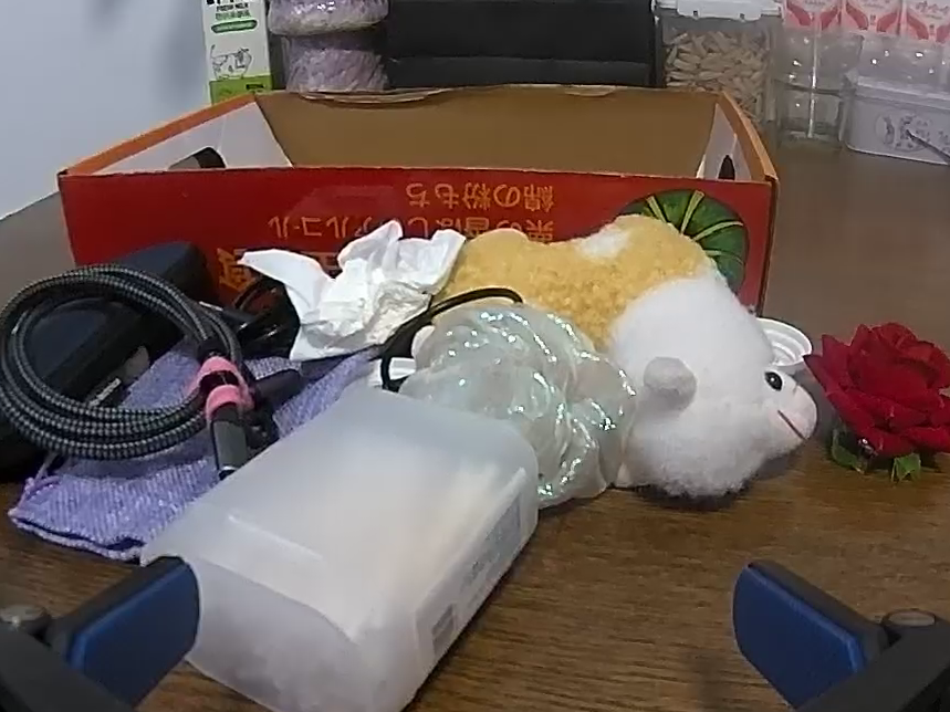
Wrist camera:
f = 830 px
- How wide does the frosted white plastic container @ (347,552) measure?
- 6.3 cm
- Of the two, the lilac cloth @ (108,508) and the frosted white plastic container @ (347,552), which one is farther back?
- the lilac cloth
- Looking at this photo, is the white tissue @ (390,278) or the red artificial flower @ (888,377) farther from where the picture was taken?
- the white tissue
